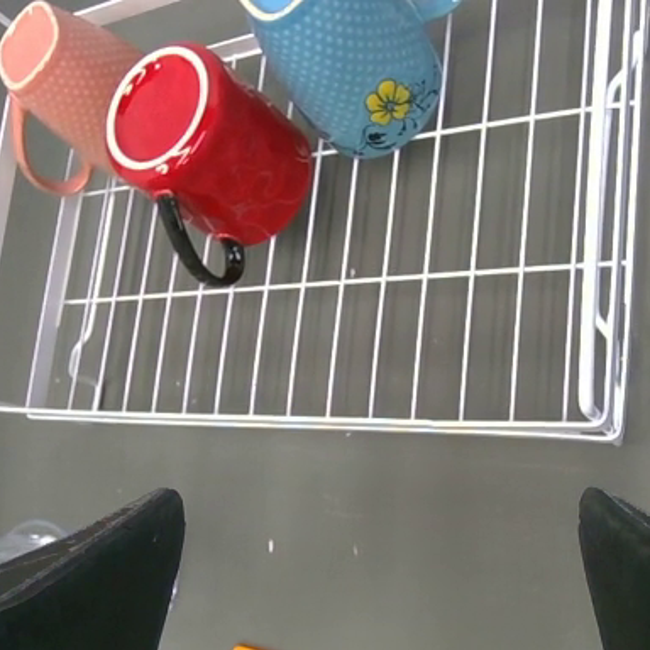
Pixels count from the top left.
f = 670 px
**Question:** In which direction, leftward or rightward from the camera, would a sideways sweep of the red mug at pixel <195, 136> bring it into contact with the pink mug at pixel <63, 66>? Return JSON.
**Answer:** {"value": "leftward"}

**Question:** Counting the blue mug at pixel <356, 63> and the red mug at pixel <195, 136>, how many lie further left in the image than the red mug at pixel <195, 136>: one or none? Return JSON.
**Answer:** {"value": "none"}

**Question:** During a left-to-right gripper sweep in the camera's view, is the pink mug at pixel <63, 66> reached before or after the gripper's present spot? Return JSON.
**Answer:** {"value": "before"}

